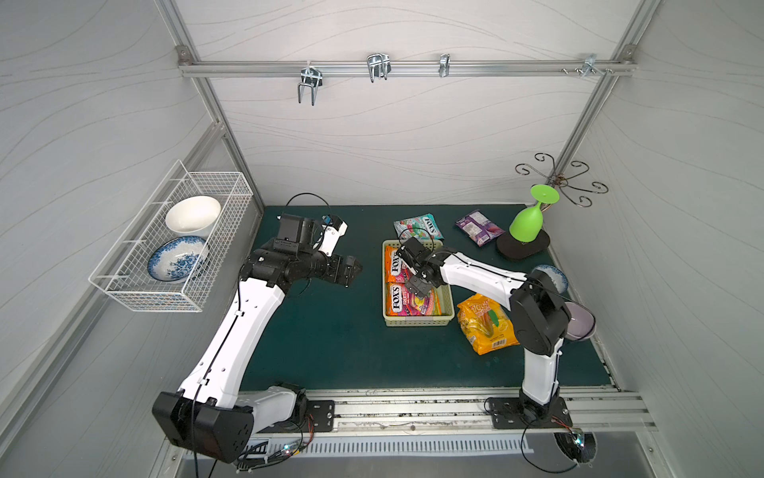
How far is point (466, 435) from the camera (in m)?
0.73
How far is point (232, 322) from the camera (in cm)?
43.3
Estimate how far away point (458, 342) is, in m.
0.88
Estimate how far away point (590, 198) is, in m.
0.81
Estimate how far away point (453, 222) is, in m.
1.18
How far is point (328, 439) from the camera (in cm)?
72.0
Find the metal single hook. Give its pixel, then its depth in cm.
(444, 65), 80.7 cm
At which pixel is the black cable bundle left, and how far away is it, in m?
(250, 459), 0.697 m
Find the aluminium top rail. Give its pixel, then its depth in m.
(187, 67), 0.785 m
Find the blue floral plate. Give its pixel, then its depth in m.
(176, 259), 0.661 m
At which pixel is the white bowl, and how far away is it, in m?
(193, 214), 0.777 m
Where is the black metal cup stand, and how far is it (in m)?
(544, 165), 0.922 m
